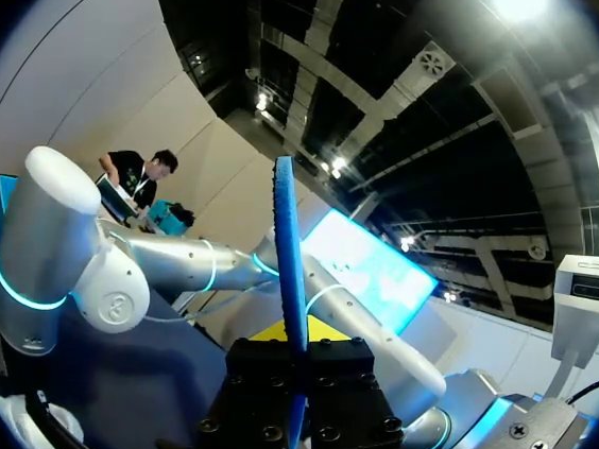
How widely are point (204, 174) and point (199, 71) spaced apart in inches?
181.17

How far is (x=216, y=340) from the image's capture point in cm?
191.2

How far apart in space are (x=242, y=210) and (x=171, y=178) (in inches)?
39.34

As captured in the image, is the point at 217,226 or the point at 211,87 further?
the point at 211,87

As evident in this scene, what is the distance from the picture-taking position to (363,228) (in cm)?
165.8

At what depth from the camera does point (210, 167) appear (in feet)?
7.645

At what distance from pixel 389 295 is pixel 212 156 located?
2.256 metres

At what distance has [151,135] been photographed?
6.346 ft

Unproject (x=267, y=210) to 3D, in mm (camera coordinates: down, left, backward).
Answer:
(-137, 320, -2204)

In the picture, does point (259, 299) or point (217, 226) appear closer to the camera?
point (259, 299)

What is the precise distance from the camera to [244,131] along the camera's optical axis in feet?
23.027

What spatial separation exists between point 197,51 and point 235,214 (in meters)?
5.156

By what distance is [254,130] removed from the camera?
7065 mm

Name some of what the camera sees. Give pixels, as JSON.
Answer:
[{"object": "insole", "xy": [289, 278]}]

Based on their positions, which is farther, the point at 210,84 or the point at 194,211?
the point at 210,84

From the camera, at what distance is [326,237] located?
5.792 feet

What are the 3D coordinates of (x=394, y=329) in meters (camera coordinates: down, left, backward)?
(0.682, -0.618, -1.255)

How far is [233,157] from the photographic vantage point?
236.0 centimetres
